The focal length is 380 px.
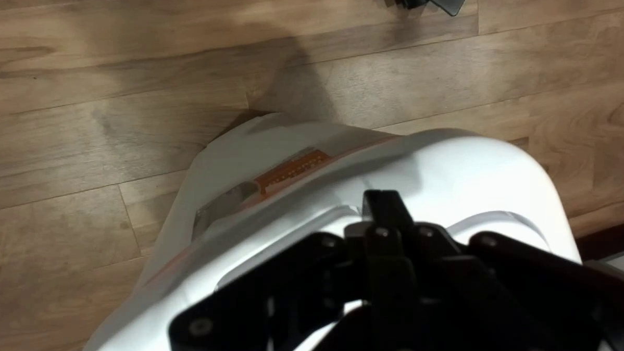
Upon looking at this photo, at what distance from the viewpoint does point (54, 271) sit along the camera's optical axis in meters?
0.736

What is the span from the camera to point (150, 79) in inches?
27.93

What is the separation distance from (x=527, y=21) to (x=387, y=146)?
0.838m

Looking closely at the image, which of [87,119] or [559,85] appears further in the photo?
[559,85]

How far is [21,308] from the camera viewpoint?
0.734m

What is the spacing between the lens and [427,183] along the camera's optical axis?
19.8 cm

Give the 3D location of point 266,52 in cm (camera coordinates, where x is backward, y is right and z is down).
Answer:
(-74.5, -8.8, -23.9)

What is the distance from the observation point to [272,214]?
0.199 meters

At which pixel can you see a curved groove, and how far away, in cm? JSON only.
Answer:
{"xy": [493, 214], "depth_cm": 20.6}

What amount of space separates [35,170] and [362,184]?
2.386ft

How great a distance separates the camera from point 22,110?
0.672 m

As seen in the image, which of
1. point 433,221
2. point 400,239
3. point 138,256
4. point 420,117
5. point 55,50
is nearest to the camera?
point 400,239

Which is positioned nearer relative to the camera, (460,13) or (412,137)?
(412,137)

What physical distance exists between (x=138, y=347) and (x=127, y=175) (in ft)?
2.055

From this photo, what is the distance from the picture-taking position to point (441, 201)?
0.199 metres

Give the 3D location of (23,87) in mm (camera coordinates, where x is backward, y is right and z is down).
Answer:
(-666, -499, -152)

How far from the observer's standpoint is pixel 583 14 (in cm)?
87.9

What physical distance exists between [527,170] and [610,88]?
0.986 metres

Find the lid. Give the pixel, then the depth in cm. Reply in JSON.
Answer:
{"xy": [485, 173], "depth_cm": 20.6}
